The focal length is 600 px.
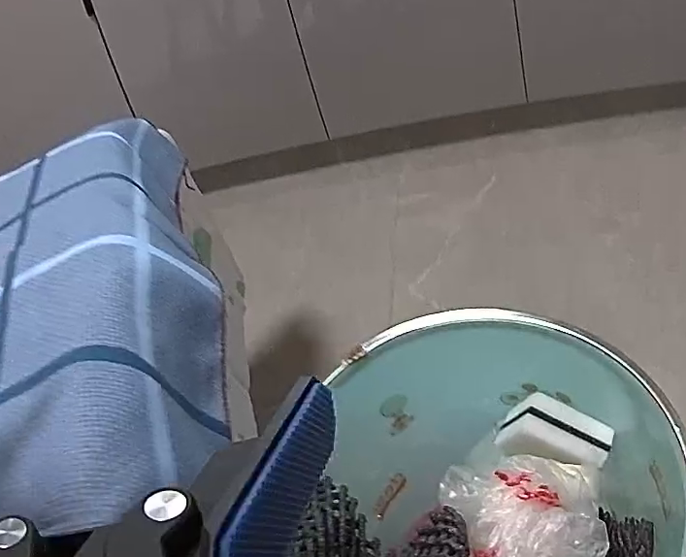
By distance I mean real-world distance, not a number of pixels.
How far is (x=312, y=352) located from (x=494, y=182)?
478 mm

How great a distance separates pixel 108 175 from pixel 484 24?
84.9 centimetres

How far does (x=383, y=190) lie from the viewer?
3.926 feet

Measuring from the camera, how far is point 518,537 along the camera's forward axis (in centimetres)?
24.9

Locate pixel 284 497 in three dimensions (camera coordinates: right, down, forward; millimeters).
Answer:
(-11, 37, 97)

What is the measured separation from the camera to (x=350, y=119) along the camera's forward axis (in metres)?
1.218

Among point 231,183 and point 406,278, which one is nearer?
point 406,278

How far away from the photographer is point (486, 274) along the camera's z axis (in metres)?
0.943

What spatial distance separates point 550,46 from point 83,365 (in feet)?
3.469

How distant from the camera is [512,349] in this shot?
336 mm

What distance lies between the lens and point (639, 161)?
3.353ft

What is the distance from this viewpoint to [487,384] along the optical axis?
1.207 ft

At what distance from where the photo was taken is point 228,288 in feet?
2.242

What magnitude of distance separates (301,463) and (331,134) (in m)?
1.187

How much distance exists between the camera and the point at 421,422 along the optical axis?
385mm

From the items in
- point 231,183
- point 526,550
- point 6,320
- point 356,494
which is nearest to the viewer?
point 526,550

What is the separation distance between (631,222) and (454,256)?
1.005 ft

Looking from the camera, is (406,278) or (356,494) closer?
(356,494)

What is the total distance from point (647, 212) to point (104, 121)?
1.160m

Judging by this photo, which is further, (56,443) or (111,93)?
(111,93)

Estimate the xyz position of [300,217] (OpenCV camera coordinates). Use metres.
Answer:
(-0.089, -0.121, 1.224)

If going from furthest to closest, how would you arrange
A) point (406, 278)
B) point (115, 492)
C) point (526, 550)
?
point (406, 278)
point (526, 550)
point (115, 492)

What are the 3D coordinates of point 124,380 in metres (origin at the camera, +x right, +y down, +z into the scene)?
(-0.104, 0.048, 0.266)
